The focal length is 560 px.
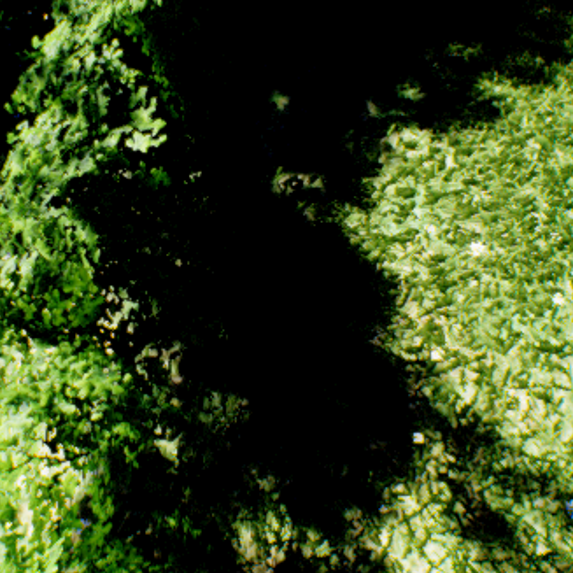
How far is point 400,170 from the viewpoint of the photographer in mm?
3979

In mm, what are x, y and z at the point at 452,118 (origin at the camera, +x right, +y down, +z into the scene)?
(1111, -1187, 4046)

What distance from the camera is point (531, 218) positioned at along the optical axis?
3599 mm

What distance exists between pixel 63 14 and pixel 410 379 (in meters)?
3.52

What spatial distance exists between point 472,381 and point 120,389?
75.2 inches

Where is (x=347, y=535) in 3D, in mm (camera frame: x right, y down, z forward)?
(286, 1318, 3356)

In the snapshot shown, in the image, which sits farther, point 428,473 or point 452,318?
point 452,318

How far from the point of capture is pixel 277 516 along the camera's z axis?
136 inches

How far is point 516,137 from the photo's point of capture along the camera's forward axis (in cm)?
381

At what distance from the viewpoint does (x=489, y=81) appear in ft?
12.9

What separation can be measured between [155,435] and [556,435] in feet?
6.78

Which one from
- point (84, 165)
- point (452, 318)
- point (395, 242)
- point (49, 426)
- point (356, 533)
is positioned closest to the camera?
point (49, 426)

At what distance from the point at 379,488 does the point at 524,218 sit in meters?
1.75

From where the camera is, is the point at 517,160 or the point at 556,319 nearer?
the point at 556,319

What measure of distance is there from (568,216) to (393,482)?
5.85 feet

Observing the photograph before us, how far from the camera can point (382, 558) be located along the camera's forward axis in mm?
3251

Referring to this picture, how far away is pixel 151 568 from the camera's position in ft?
9.96

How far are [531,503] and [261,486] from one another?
1401 millimetres

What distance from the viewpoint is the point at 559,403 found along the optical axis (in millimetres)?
3253

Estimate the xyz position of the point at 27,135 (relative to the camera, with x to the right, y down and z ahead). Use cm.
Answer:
(-167, -97, 328)

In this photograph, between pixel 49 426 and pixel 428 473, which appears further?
pixel 428 473

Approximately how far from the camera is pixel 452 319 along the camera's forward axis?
3.46 metres

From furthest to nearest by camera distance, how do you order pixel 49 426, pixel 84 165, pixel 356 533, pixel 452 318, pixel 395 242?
1. pixel 395 242
2. pixel 452 318
3. pixel 356 533
4. pixel 84 165
5. pixel 49 426
